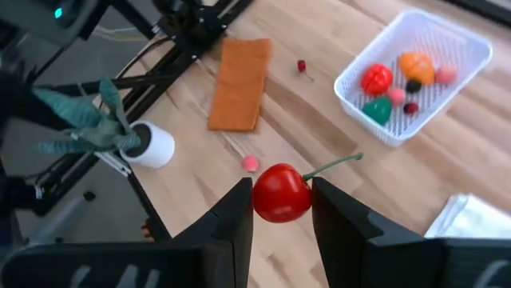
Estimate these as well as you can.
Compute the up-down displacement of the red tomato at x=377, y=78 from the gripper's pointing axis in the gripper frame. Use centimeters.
0.5cm up.
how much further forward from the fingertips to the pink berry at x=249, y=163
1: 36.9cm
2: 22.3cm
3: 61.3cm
1
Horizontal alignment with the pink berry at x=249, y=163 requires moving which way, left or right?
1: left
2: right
1
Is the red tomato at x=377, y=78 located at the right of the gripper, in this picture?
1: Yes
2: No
1
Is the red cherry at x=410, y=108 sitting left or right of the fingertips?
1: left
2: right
2
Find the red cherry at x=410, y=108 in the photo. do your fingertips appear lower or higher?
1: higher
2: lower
2
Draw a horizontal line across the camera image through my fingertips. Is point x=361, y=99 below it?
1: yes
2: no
2
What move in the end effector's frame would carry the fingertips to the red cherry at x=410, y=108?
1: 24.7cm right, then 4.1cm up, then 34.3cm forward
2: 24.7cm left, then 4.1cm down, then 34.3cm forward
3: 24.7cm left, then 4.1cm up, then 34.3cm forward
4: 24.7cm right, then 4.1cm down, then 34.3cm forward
4
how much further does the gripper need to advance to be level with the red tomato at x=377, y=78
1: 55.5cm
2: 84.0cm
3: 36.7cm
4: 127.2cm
3
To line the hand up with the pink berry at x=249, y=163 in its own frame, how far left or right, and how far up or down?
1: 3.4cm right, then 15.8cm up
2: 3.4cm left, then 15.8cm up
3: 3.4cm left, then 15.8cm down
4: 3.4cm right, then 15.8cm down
3
